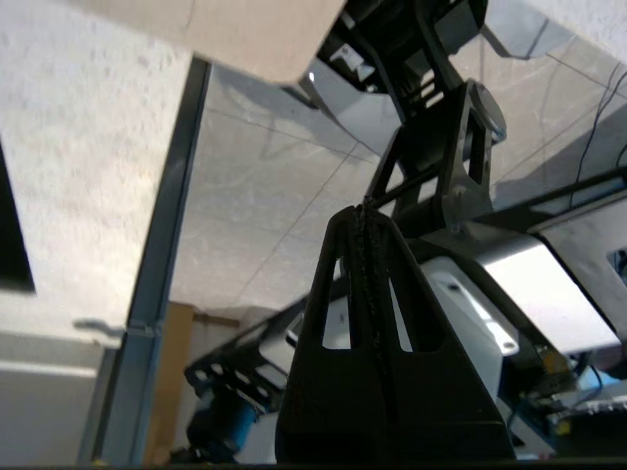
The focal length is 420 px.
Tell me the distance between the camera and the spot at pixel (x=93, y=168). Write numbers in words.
Twenty-nine centimetres
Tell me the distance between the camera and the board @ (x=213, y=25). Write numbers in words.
Twenty centimetres
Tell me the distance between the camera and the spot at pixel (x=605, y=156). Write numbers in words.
One hundred forty-one centimetres
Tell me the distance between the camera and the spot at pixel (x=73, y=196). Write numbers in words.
Thirty-two centimetres
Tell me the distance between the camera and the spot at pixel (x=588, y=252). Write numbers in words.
Thirty-one centimetres
